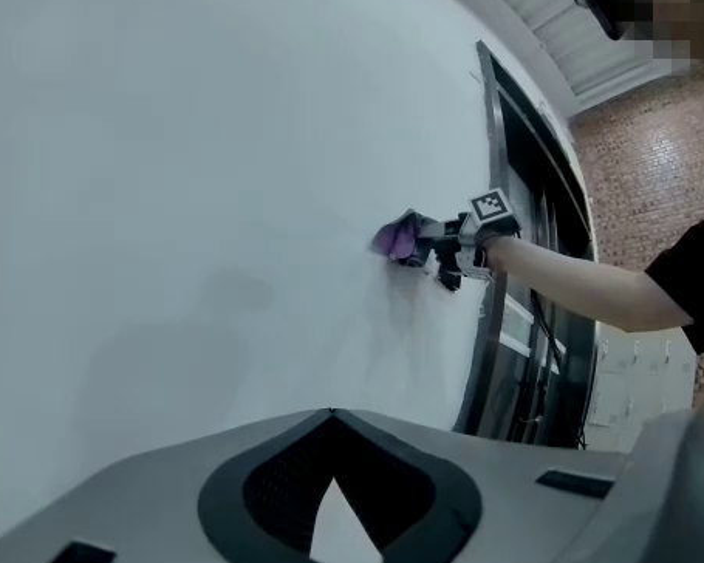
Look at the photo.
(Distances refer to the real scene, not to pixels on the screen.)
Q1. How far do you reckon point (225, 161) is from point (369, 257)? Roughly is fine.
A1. 0.31m

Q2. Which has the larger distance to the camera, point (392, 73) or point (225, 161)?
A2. point (392, 73)

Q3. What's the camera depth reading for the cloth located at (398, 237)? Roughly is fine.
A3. 0.47m

